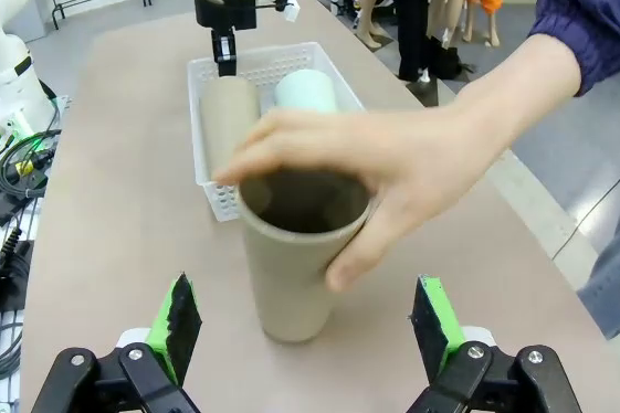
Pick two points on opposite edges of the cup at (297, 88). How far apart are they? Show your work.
Actual size: about 7.4 cm
Opposite edges: (277, 87), (334, 92)
Apparent size = sqrt((334 - 277)^2 + (92 - 87)^2) = 57 px
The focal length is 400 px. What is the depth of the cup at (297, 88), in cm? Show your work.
Depth = focal length * actual size / apparent size = 400 * 7.4 / 57 = 51.9 cm
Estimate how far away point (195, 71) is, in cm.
59.4
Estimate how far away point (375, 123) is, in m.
0.216
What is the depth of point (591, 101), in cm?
212.2
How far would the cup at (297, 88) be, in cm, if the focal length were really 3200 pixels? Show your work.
Depth = focal length * actual size / apparent size = 3200 * 7.4 / 57 = 415.4 cm
